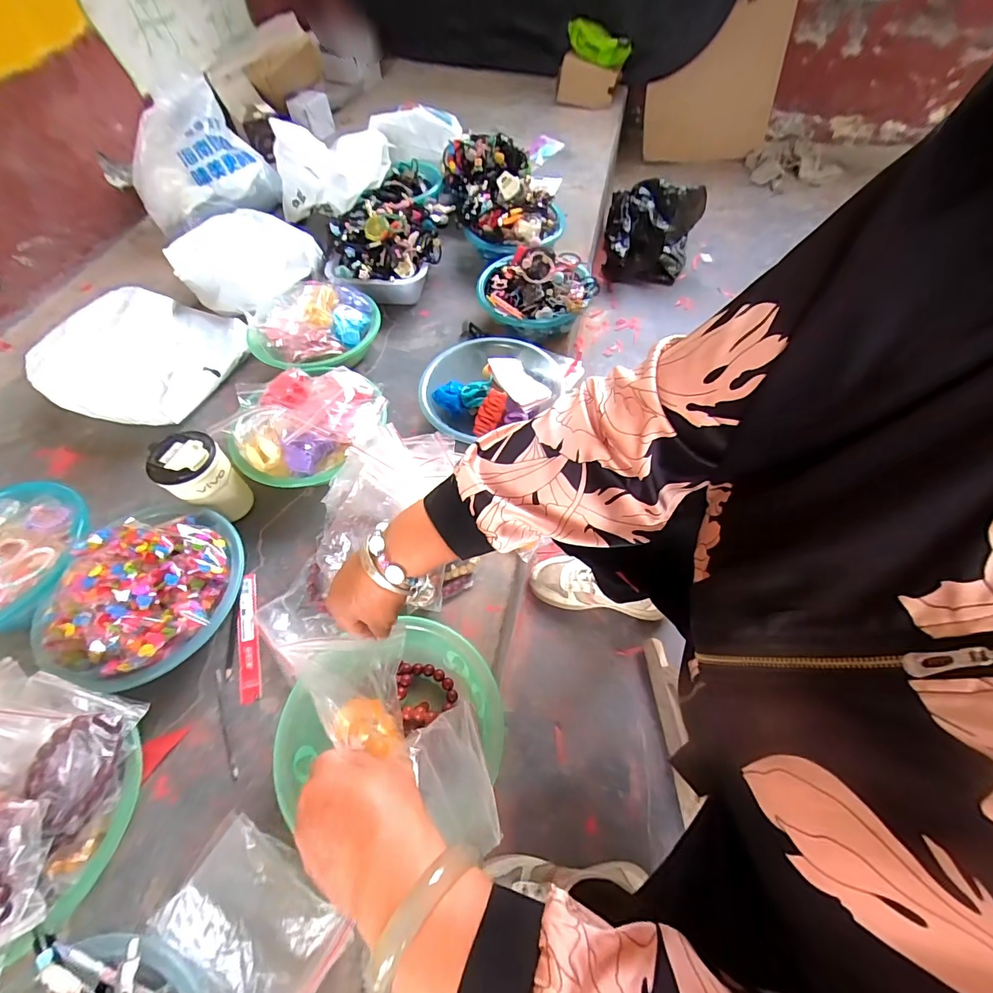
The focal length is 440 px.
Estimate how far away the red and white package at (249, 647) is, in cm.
58.7
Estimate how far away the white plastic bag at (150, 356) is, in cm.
82.8
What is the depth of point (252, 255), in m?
0.88
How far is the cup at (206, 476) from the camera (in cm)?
63.2
